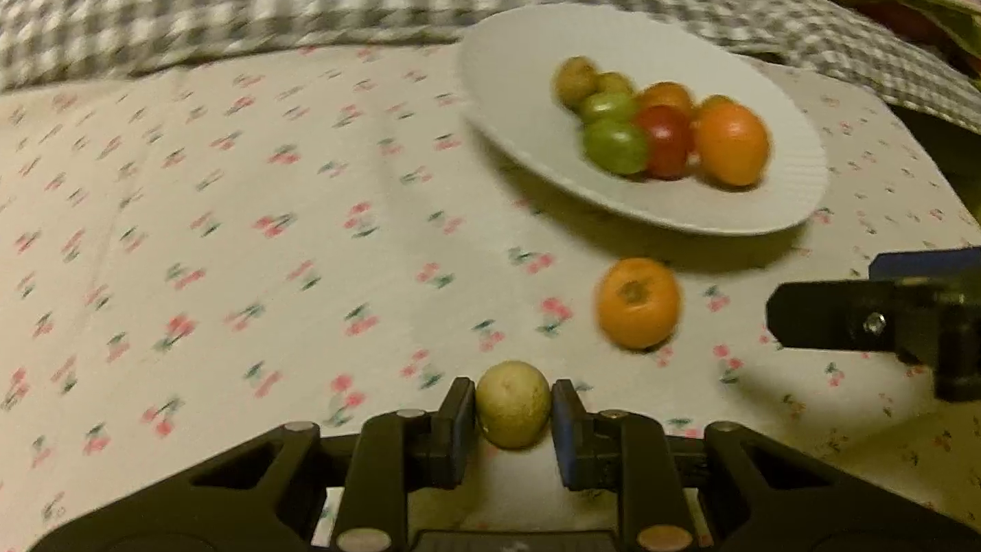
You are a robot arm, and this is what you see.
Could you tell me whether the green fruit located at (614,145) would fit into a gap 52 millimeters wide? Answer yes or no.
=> Yes.
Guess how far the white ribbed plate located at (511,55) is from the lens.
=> 279 millimeters.
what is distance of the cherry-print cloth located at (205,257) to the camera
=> 196 millimeters.
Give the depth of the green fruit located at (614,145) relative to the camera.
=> 232 millimeters.
